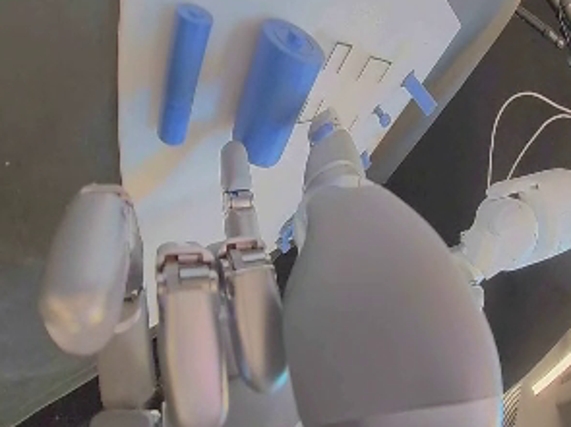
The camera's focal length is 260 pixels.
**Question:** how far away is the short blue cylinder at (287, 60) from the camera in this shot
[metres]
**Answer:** 0.101

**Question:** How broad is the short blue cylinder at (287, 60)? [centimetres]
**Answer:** 2.9

